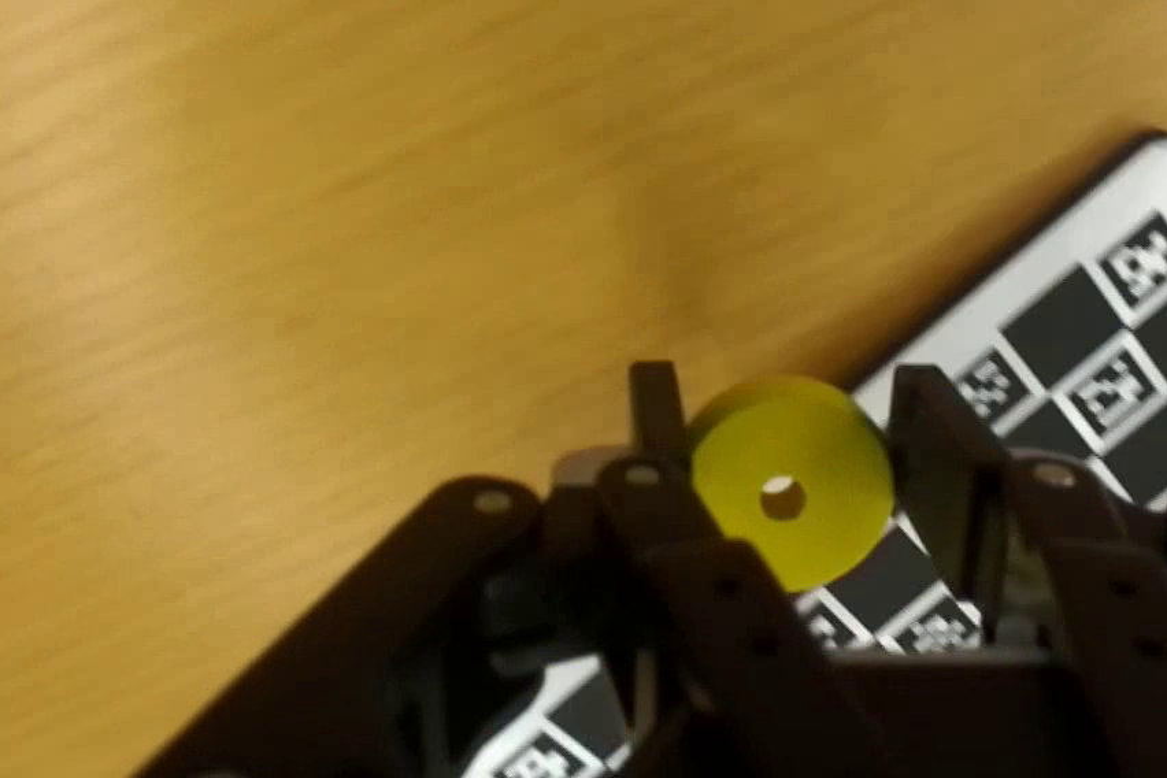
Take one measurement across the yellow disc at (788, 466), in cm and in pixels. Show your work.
Real span ≈ 3.7 cm
Edge pixels: (720, 393), (869, 554)
Span in the image = √((869 - 720)² + (554 - 393)²) = 219 px
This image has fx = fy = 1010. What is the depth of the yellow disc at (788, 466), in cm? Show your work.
Depth = focal length · real span / span in the image = 1010 · 3.7 / 219 = 17.1 cm
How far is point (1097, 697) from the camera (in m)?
0.081
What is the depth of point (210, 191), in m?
0.178
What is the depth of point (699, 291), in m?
0.195
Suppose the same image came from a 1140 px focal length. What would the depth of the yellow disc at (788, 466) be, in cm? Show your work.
Depth = focal length · real span / span in the image = 1140 · 3.7 / 219 = 19.3 cm
